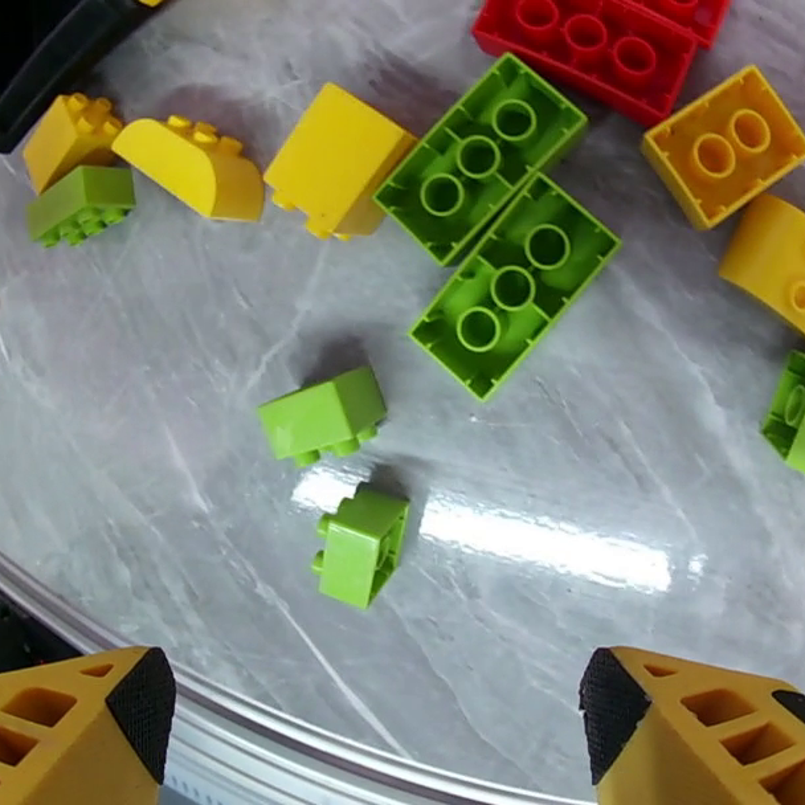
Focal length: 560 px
Find the distance between the red brick @ (x=591, y=48) and the camera. No need to be exact.
Answer:
That's 13 centimetres.
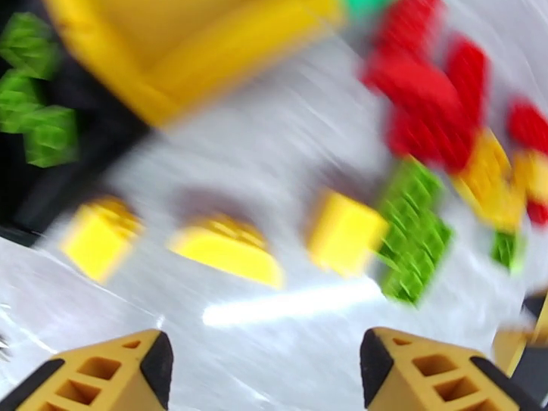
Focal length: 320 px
Find the distance between the black bin @ (x=4, y=185) and the camera. No need to be exact.
Answer:
That's 15 centimetres.
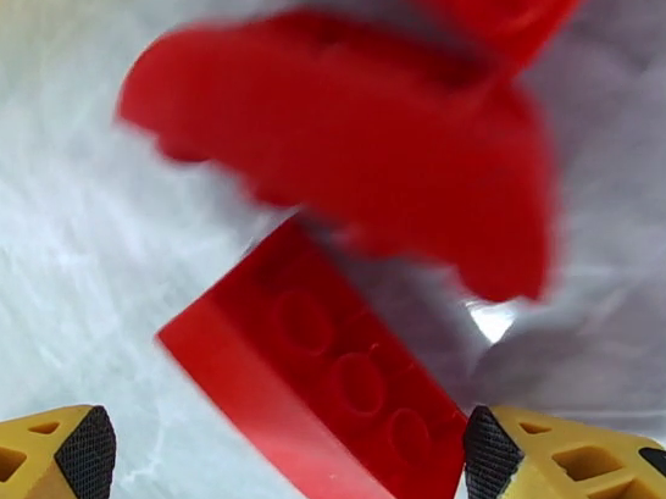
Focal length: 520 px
Find the distance between the slanted brick @ (x=320, y=405) and the camera. No need to be exact.
Answer:
That's 8 centimetres.
